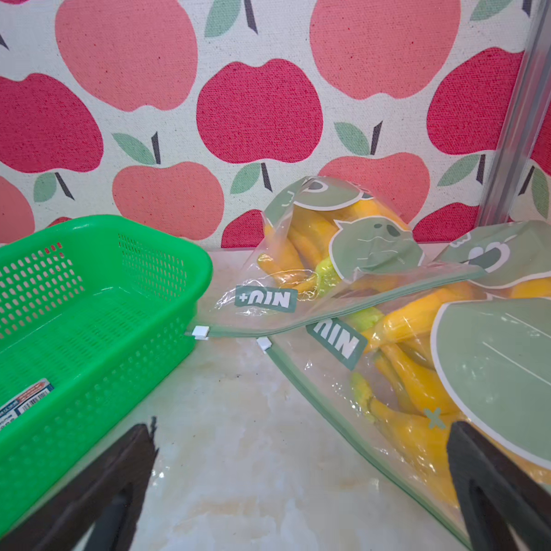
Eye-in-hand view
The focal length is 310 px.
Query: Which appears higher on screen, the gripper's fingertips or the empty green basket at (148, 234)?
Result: In the 2D image, the empty green basket at (148, 234) appears higher than the gripper's fingertips.
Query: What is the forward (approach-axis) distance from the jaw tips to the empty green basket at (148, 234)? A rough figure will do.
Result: Still 0.29 metres.
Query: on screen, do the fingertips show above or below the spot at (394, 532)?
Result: In the 2D image, the fingertips are above the spot at (394, 532).
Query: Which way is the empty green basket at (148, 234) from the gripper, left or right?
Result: Pretty sure it's left.
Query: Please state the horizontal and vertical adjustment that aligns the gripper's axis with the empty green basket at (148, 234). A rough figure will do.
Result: It's 0.18 metres to the left and 0.05 metres down in the gripper's frame.
